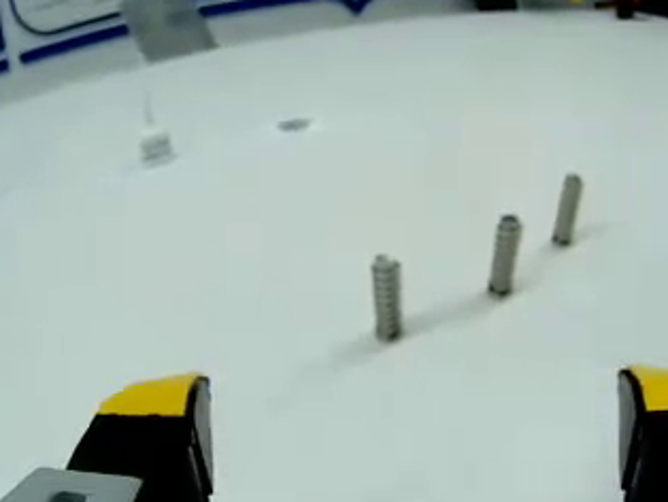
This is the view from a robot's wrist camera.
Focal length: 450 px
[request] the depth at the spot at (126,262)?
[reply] 349 mm.
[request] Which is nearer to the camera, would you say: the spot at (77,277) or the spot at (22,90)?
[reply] The spot at (77,277).
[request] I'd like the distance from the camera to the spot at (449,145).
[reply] 463 mm.
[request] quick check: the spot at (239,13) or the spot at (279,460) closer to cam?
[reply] The spot at (279,460).
